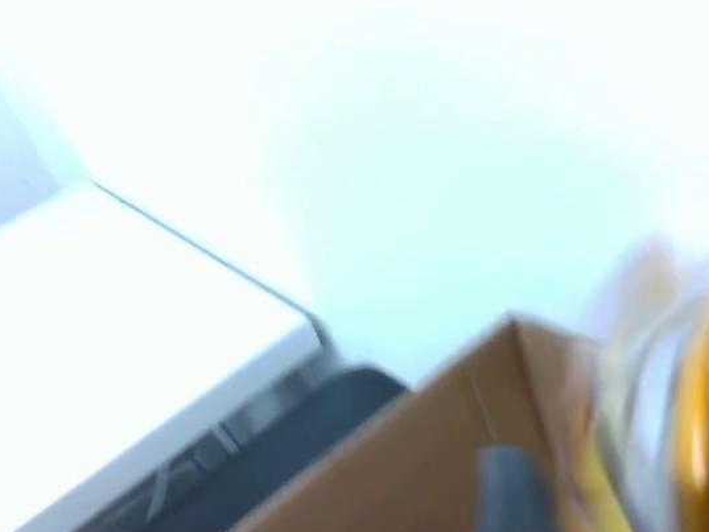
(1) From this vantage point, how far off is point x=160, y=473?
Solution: 61.9 centimetres
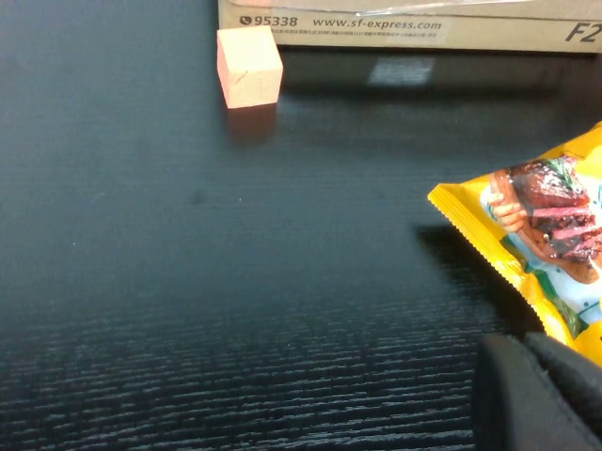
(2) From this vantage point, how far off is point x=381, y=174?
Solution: 37.7 centimetres
